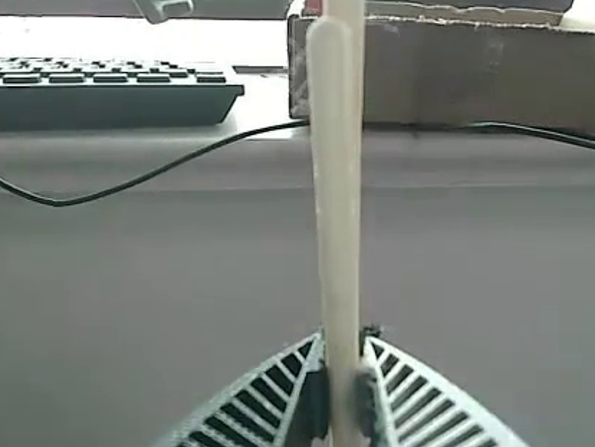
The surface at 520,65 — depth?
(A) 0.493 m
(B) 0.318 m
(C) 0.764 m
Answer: B
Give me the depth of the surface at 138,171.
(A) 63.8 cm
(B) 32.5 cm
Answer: B
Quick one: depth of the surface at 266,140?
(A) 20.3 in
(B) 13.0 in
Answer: B
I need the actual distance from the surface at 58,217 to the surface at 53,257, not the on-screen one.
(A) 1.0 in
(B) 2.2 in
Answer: A
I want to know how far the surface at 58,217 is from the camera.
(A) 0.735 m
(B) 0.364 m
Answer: B
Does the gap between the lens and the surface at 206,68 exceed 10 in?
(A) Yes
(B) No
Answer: A
